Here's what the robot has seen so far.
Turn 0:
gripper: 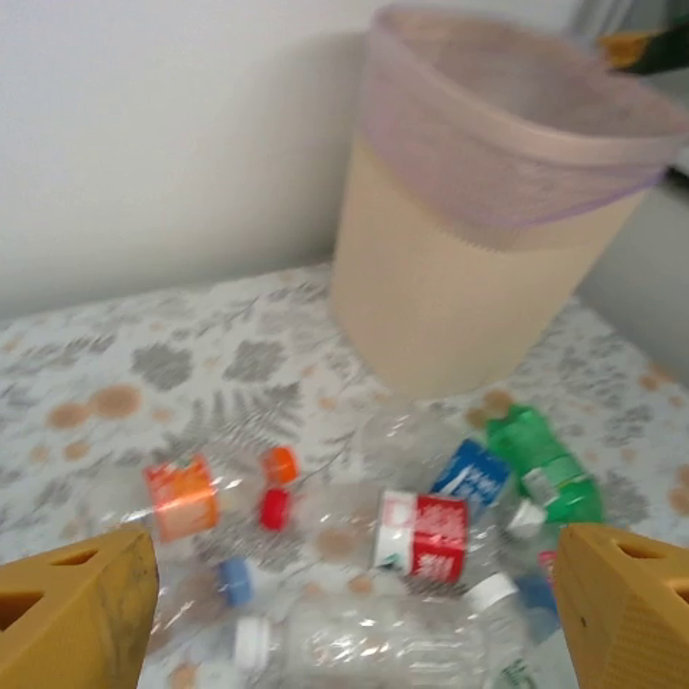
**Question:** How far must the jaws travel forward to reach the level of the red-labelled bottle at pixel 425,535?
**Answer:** Roughly 23.9 cm.

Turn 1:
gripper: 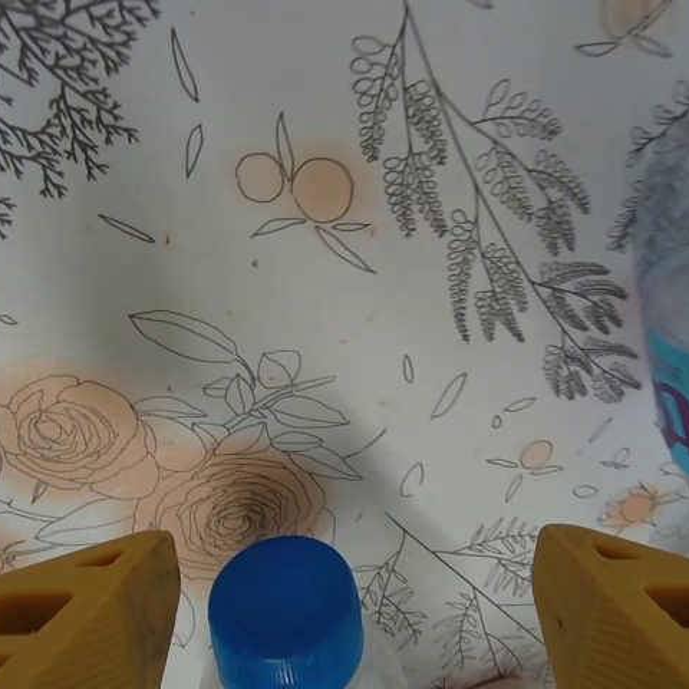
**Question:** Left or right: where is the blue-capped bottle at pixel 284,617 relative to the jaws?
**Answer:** Left.

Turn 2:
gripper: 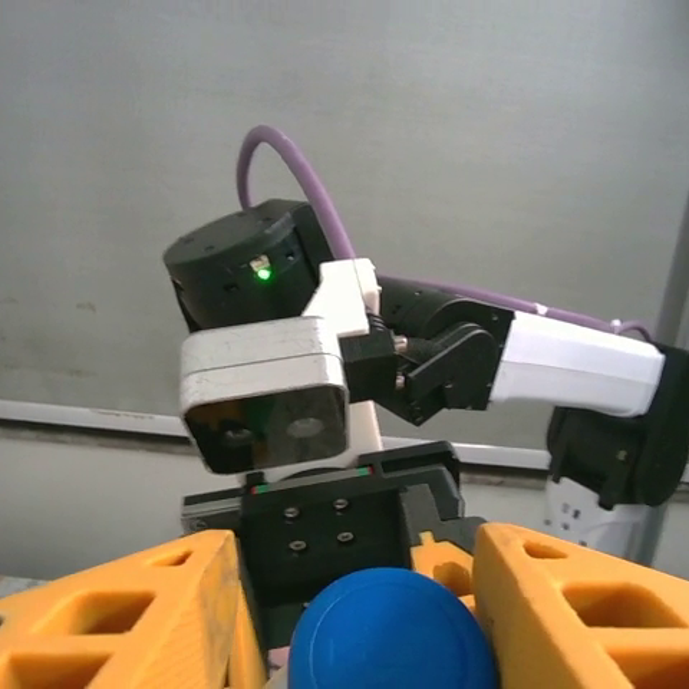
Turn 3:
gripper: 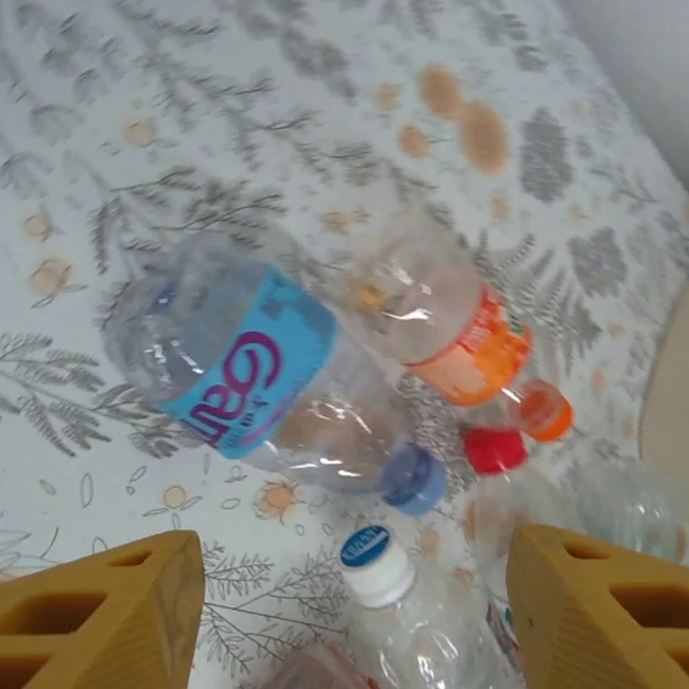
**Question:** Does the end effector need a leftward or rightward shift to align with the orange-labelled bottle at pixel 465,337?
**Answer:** Right.

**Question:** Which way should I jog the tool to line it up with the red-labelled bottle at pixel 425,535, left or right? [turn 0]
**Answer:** Right.

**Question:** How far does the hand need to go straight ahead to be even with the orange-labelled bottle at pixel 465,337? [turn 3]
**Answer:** Roughly 15.9 cm.

